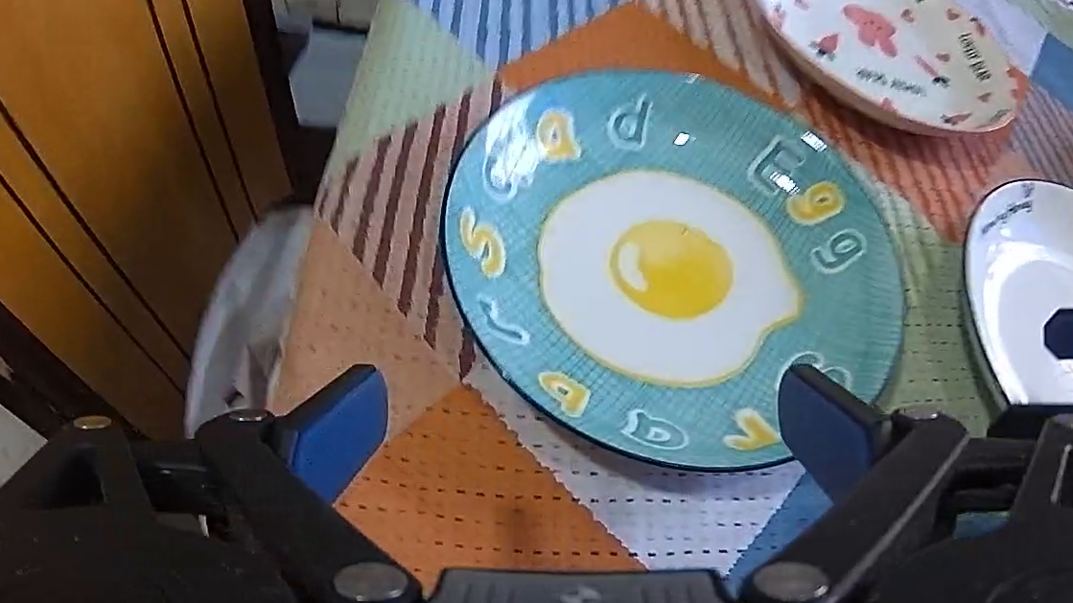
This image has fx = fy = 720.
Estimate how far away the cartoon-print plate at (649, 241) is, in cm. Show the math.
Physical span ≈ 19.2 cm
Edges: (458, 162), (887, 376)
Span in the image = √((887 − 458)² + (376 − 162)²) = 479 px
Depth = focal length × physical span ÷ span in the image = 720 × 19.2 ÷ 479 = 28.9 cm
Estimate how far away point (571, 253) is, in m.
0.30
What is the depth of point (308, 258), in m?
0.28
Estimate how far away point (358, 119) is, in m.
0.34
